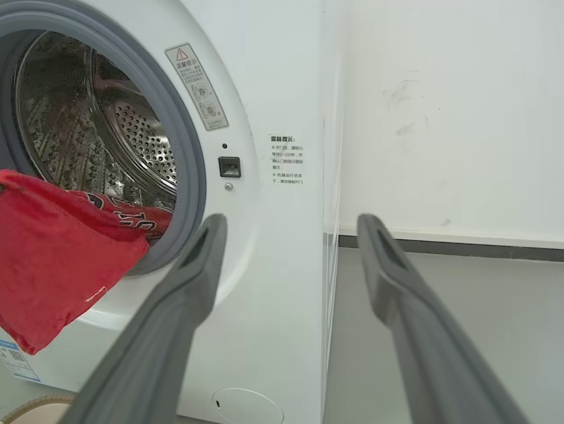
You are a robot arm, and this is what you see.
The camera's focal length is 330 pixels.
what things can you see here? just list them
washing machine, red cloth, gripper fingers, stickers, white wall

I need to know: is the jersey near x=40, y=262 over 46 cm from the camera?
No.

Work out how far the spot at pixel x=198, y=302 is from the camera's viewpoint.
8.3 cm.

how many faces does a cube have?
six faces

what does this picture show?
a red piece of fabric hangs out of the open door of a white front-loading washing machine, with two grey gripper fingers in front.

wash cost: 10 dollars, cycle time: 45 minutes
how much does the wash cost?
the wash costs 10 dollars.

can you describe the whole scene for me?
a white front-loading washer stands open on the left, with a red cloth with dark lettering partly hanging out of its metal drum. to the right there's a plain white wall with a few scuff marks above a grey floor. two blurry grey gripper fingers reach in from the bottom.

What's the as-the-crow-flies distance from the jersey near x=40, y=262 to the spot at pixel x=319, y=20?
32.6 cm.

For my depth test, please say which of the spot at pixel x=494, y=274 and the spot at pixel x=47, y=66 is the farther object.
The spot at pixel x=494, y=274.

